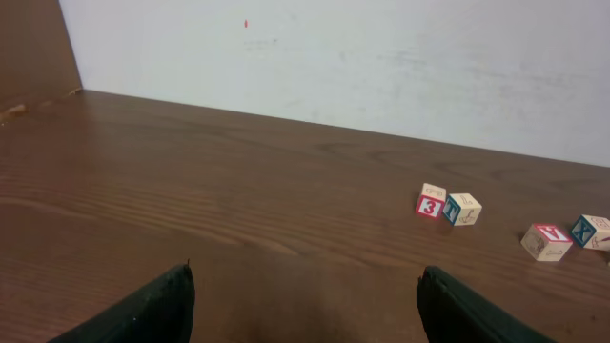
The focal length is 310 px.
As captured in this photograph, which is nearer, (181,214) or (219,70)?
(181,214)

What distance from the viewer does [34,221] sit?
12.54 inches

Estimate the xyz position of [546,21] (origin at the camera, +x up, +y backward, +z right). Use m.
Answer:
(0.234, -0.475, 0.372)

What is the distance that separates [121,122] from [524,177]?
2.265 feet

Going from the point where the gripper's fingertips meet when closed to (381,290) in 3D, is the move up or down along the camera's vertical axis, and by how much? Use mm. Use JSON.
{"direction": "down", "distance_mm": 78}

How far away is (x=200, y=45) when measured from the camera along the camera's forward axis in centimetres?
56.4

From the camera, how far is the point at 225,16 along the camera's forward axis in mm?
533

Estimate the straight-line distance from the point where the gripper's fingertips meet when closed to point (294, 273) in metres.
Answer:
0.213

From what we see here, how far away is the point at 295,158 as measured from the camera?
48.8 cm

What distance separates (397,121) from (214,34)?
37.0 cm

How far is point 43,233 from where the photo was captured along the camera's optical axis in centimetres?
30.6

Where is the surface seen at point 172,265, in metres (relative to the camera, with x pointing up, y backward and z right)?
(-0.088, -0.292, -0.128)

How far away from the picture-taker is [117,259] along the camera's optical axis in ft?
0.949

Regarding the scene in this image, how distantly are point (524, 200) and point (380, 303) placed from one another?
314 mm

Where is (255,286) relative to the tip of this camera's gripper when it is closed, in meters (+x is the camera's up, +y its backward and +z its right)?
(-0.071, -0.187, -0.046)

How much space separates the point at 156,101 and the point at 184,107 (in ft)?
0.220

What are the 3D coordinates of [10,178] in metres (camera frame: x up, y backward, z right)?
(-0.008, -0.372, -0.361)

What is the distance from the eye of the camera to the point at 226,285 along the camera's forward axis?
28.0 centimetres

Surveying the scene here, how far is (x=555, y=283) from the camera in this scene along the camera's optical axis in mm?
322

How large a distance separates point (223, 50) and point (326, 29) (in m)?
0.191

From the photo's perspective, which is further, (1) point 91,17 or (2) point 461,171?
(1) point 91,17

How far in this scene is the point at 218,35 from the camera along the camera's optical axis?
21.67 inches

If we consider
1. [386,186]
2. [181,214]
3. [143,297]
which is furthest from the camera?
[386,186]

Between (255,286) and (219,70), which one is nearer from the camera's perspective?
(255,286)

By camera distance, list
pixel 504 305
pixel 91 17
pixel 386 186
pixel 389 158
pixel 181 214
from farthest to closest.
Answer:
pixel 91 17, pixel 389 158, pixel 386 186, pixel 181 214, pixel 504 305

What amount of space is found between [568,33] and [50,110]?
87.0 centimetres

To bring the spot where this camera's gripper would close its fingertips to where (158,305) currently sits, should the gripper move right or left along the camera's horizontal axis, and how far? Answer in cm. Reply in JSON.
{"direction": "left", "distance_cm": 3.5}
